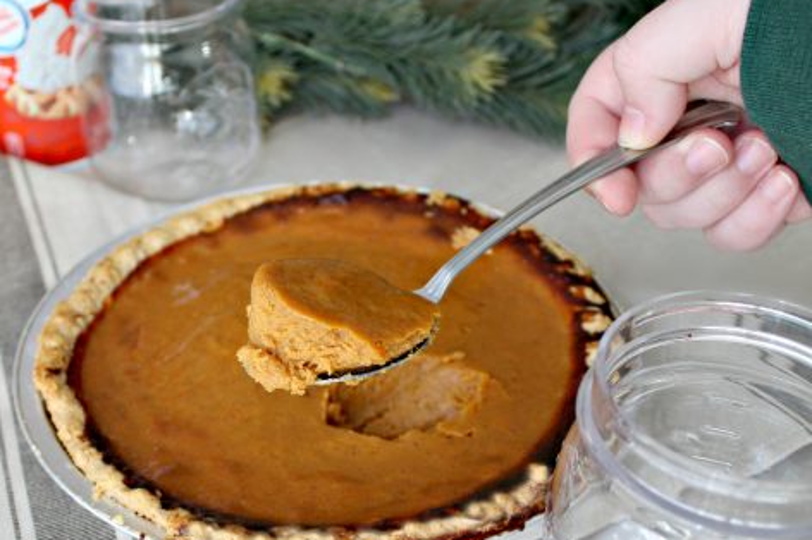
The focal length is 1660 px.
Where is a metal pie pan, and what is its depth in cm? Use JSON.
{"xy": [145, 528], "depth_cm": 62.7}
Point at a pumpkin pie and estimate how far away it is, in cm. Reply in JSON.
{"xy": [334, 437], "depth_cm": 65.9}
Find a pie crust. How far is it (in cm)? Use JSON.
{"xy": [282, 535], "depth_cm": 61.7}
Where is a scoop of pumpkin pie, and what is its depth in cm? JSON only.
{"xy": [327, 322], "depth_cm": 65.1}
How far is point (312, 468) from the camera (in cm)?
64.6
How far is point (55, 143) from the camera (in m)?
0.894
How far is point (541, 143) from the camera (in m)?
0.895
